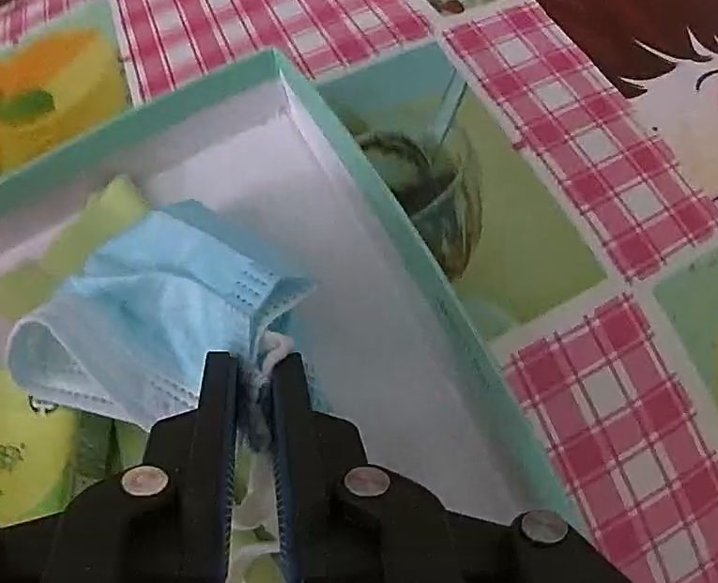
What's the front-to-back distance from the spot at pixel [665, 522] to the spot at pixel [544, 17], relative to the camera?
(A) 8 cm (B) 4 cm
=> A
What's the front-to-back distance from the spot at pixel [707, 440] to the spot at pixel [553, 65], relative to the camera?
(A) 10 cm (B) 2 cm (C) 6 cm (D) 4 cm
=> C
Can you tell how far the spot at pixel [338, 299] is from the camera?
(A) 31 cm (B) 5 cm (C) 9 cm (D) 17 cm
=> D
